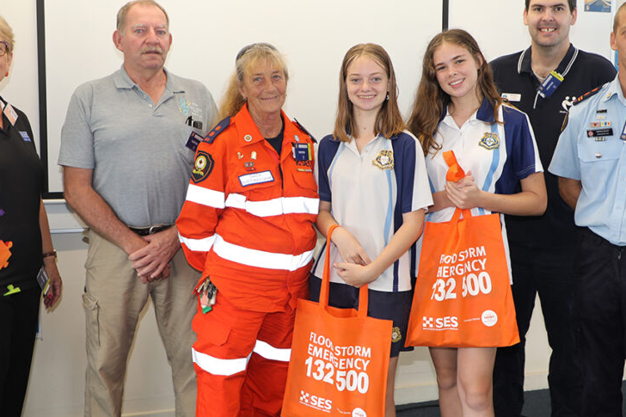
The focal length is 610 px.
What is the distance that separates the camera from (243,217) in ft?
7.49

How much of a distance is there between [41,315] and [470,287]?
2194 mm

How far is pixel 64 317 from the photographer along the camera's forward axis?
10.4ft

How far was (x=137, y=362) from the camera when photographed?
330 centimetres

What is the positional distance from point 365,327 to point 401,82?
1.81 meters

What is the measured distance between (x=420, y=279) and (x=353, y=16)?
175cm

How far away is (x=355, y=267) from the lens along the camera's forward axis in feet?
6.90

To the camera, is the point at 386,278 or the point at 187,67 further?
the point at 187,67

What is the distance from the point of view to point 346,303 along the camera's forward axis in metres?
2.21

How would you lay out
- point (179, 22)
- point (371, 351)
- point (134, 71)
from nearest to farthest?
point (371, 351)
point (134, 71)
point (179, 22)

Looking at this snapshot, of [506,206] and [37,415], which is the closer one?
[506,206]

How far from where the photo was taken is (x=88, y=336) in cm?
263

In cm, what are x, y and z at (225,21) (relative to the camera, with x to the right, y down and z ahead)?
(-46, -98, 317)

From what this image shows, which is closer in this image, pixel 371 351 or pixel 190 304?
pixel 371 351

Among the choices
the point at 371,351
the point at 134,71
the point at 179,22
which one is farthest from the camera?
the point at 179,22

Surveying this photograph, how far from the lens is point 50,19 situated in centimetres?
295

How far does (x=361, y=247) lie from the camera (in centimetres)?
217

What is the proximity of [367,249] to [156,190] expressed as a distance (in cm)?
94

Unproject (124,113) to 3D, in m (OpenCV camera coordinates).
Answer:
(-0.77, -0.39, 2.50)

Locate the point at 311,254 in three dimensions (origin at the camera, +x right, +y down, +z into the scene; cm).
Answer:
(-1, 18, 243)

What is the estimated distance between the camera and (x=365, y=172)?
85.9 inches

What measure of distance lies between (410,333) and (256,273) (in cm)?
59

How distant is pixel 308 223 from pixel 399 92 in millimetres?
1427
